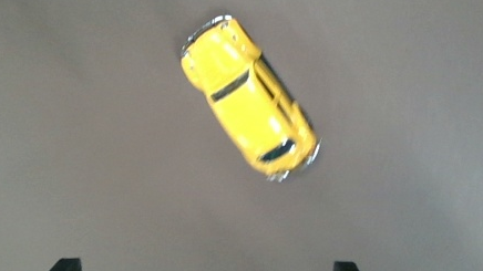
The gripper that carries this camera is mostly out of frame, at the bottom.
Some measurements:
Relative to my fingertips, how far to the side is the yellow beetle car seen at column 265, row 123? right: 1.1 inches
how far is the yellow beetle car seen at column 265, row 123 in front of gripper along the direction its pointing 4.0 inches
Seen from my wrist camera, is the yellow beetle car seen at column 265, row 123 above or below my line, and how far? up: 1.7 inches
